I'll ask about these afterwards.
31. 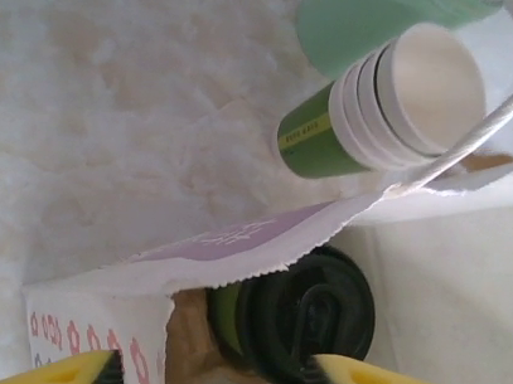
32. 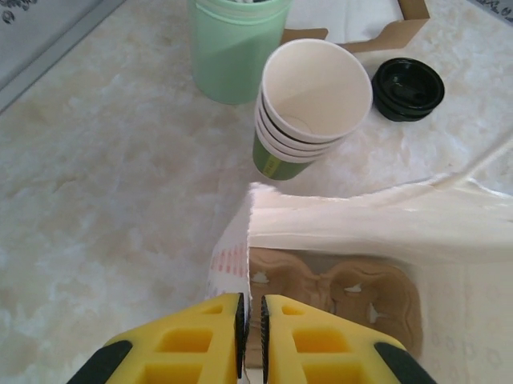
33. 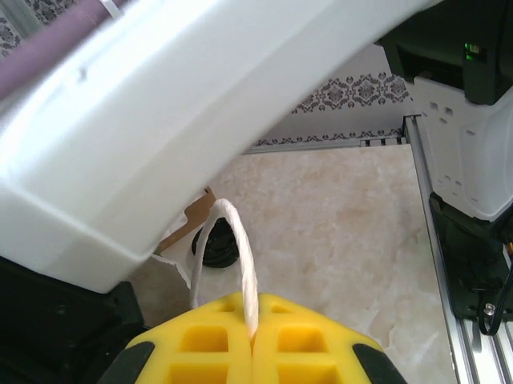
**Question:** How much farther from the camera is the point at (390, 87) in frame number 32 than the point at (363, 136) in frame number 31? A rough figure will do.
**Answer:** 3 inches

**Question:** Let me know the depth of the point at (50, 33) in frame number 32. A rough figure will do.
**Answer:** approximately 16 inches

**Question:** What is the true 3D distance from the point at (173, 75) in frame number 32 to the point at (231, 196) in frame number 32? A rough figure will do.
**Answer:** approximately 7 inches

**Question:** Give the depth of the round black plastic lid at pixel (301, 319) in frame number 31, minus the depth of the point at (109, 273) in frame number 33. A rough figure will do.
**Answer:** 7 inches

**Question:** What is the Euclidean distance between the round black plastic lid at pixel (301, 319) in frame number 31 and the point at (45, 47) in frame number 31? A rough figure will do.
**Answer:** approximately 11 inches

